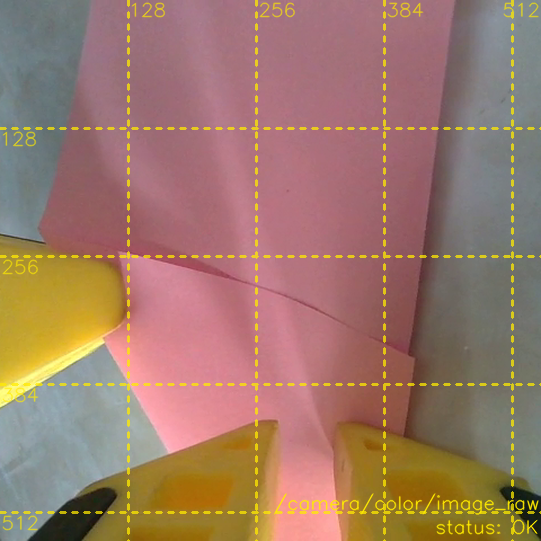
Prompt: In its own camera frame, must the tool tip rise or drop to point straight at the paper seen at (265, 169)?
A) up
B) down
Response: A) up

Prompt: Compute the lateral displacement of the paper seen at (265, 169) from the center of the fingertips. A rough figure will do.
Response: Left 1 centimeter

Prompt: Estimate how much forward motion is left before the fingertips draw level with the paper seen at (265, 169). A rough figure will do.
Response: 3 centimeters

